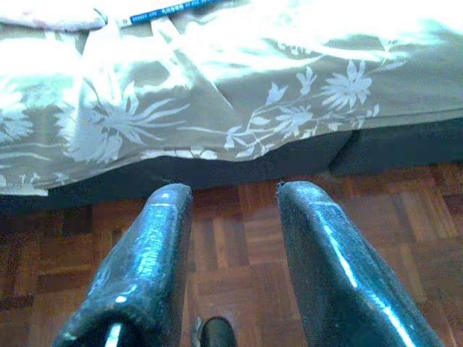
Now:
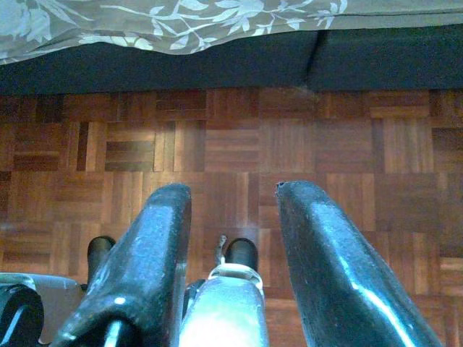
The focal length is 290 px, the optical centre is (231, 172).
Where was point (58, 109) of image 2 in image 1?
[89, 220]
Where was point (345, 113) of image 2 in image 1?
[366, 191]
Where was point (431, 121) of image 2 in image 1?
[439, 190]
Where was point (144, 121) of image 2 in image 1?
hidden
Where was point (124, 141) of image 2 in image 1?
hidden
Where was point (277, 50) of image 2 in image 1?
[316, 147]
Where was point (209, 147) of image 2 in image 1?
[249, 239]
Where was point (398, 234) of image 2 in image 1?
[449, 301]
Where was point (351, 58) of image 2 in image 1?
[378, 148]
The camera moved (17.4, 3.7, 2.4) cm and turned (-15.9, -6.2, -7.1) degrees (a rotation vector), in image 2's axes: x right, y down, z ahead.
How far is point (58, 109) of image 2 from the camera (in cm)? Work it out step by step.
Match in image 1: (89, 220)
Lens distortion: small
Corrected for the turn = (89, 220) rotated by (15.9, 6.2, 7.1) degrees = (126, 123)
Parallax in x = 126 - 58 = 68 px
Pixels from centre = 126 - 231 = -105 px
Depth = (focal length · move right - pixels from centre · move ahead) / parallax = (290 · 17.4 - (-105) · 2.4) / 68 = (5046 - (-252)) / 68 = 5298 / 68 = 77.9 cm
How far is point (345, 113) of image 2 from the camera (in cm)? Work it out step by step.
Match in image 1: (366, 191)
Lens distortion: small
Corrected for the turn = (366, 191) rotated by (15.9, 6.2, 7.1) degrees = (410, 128)
Parallax in x = 410 - 345 = 65 px
Pixels from centre = 410 - 231 = 179 px
Depth = (focal length · move right - pixels from centre · move ahead) / parallax = (290 · 17.4 - 179 · 2.4) / 65 = (5046 - 429.6) / 65 = 4616.4 / 65 = 71.0 cm
